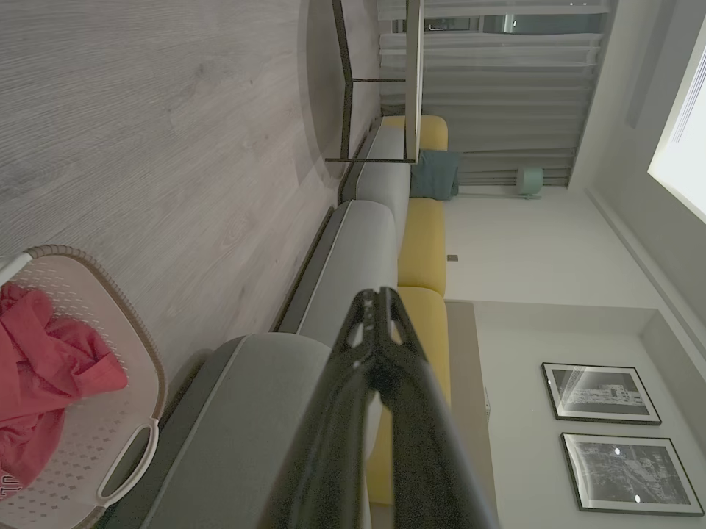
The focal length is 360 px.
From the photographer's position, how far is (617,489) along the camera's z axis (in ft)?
6.460

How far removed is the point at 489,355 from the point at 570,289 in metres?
0.906

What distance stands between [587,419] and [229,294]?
8.366 feet

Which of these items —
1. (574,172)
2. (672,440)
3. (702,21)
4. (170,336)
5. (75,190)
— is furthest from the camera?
(574,172)

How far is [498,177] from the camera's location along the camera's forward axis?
14.137 ft

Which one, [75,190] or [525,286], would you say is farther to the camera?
[525,286]

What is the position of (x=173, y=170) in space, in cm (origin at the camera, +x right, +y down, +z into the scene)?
(-36.5, -19.5, 75.3)

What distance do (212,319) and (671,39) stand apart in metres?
4.489

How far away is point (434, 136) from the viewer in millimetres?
3131

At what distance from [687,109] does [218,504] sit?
4.129 m

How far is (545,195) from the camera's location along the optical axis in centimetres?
417.5

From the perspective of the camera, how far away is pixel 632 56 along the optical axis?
3.288 meters

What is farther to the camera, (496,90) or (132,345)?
(496,90)

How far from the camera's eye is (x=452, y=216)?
12.619 ft

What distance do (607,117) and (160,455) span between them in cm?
482.3

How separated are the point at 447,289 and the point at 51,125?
272.0cm

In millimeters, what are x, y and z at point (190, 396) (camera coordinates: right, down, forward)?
(-317, 257, 729)

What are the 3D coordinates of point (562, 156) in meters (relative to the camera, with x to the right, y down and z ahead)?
(2.534, -1.315, 4.067)

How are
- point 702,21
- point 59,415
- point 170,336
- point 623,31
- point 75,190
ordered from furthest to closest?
1. point 623,31
2. point 702,21
3. point 170,336
4. point 75,190
5. point 59,415

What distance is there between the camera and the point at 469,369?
230.1 centimetres

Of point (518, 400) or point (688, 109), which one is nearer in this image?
point (518, 400)

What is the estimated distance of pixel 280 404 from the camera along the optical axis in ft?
2.281

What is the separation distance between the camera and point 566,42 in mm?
3444
